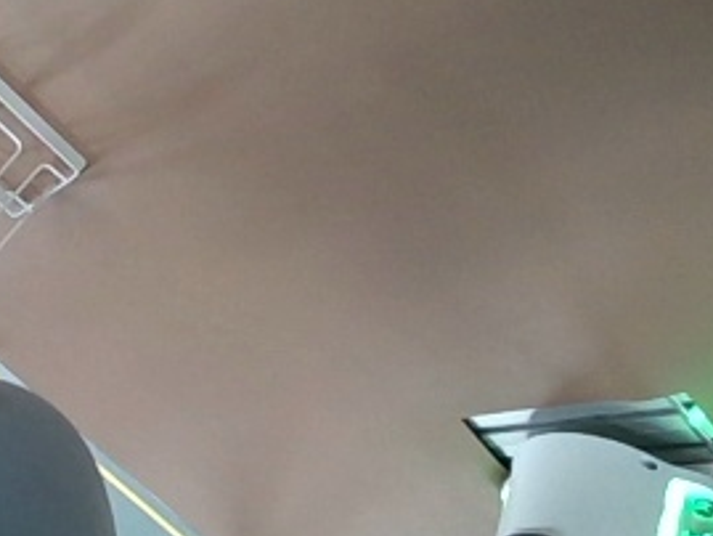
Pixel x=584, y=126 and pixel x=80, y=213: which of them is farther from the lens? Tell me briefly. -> Of pixel x=584, y=126 and pixel x=80, y=213, the one farther from the camera is pixel x=80, y=213.
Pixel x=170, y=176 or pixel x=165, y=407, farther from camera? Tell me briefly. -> Of pixel x=170, y=176 and pixel x=165, y=407, the one sitting further away is pixel x=165, y=407.
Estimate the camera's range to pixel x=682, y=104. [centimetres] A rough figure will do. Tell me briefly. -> The camera sees pixel x=682, y=104 at a depth of 56 cm.
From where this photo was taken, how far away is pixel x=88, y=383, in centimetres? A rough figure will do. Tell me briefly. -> The z-distance from the camera to pixel x=88, y=383 is 115 cm.
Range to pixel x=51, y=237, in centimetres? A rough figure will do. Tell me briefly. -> Pixel x=51, y=237 is at a depth of 94 cm.
